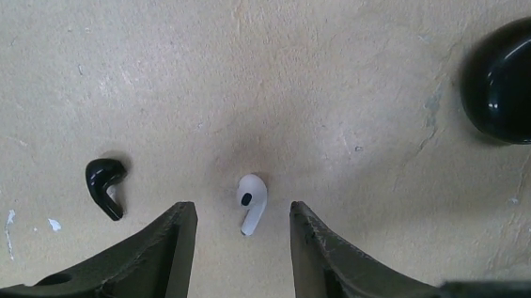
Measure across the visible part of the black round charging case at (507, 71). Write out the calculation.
Real size ≈ 4.6 cm
Edge pixels: (507, 23), (507, 142)
Size in pixels = 142 − 23 = 119 px
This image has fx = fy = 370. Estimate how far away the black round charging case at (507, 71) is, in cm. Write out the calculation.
Distance = focal length × real size / size in pixels = 370 × 4.6 / 119 = 14.3 cm
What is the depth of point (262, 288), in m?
0.193
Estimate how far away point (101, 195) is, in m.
0.163
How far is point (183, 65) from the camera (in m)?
0.154
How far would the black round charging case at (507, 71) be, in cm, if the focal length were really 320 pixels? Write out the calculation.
Distance = focal length × real size / size in pixels = 320 × 4.6 / 119 = 12.4 cm
